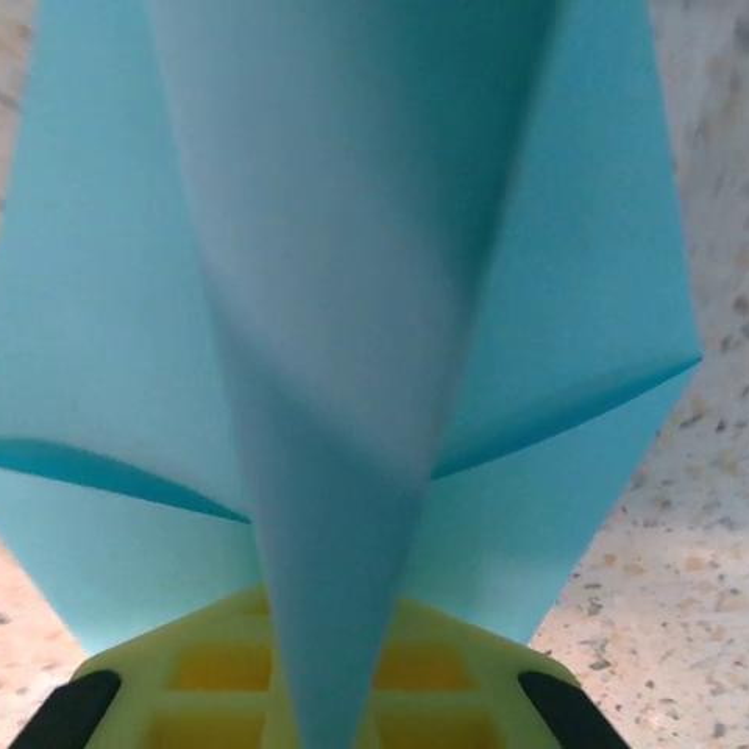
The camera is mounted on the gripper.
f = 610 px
The light-blue paper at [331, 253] has a depth from the camera of 8.0 centimetres.
Before approaching the light-blue paper, the arm must first move 0.2 centimetres to the right and 5.2 centimetres up.
